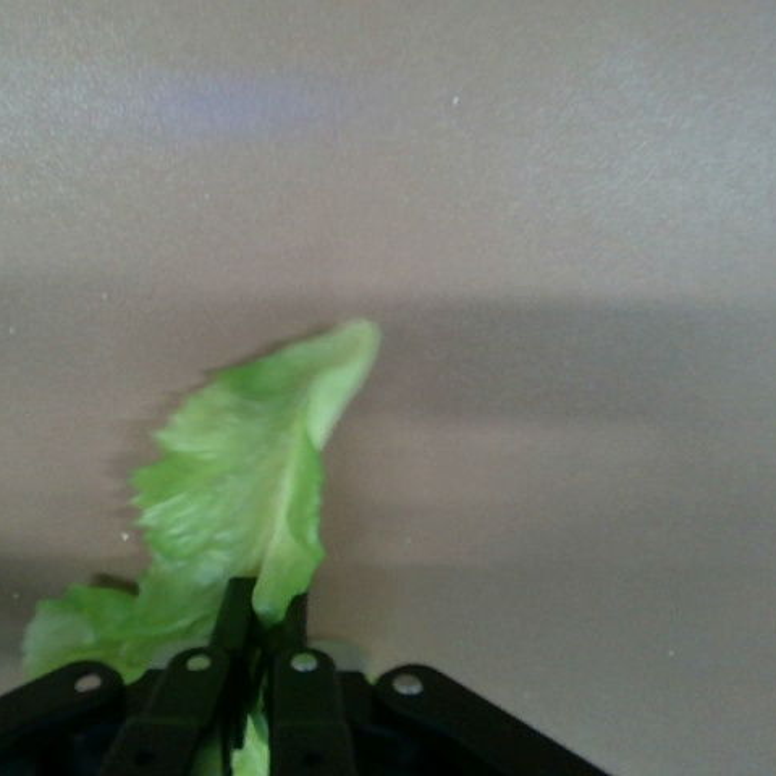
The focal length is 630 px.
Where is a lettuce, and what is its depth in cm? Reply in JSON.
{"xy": [230, 500], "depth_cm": 15.1}
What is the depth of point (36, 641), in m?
0.16
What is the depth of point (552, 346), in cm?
15.4
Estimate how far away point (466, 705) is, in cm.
10.4
